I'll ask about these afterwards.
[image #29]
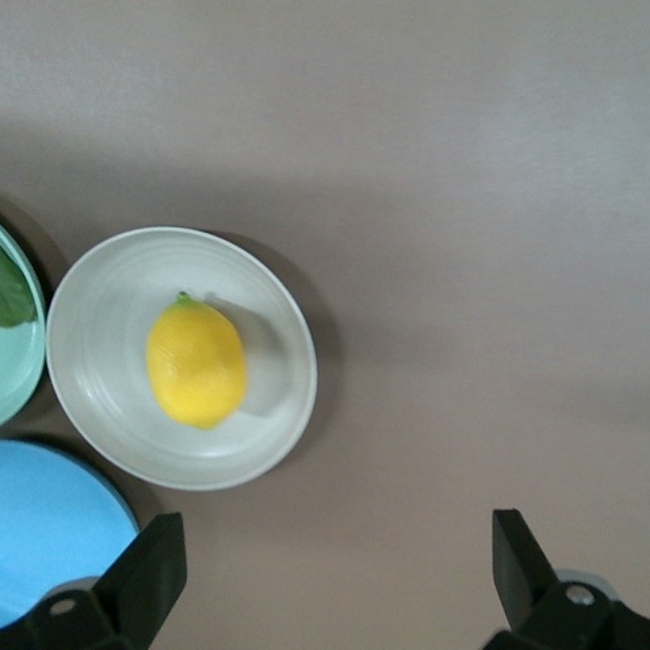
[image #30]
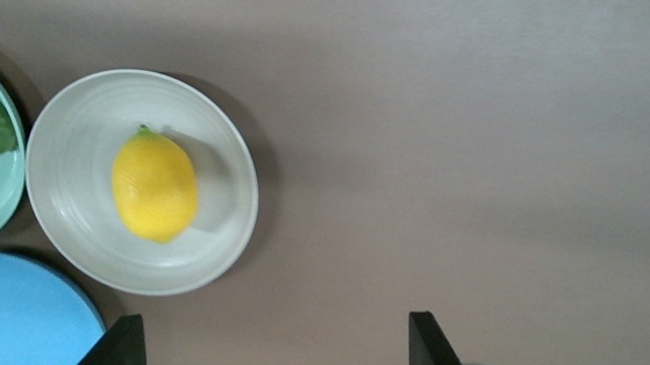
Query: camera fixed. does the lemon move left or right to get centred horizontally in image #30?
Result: Right.
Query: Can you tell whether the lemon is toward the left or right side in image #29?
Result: Left.
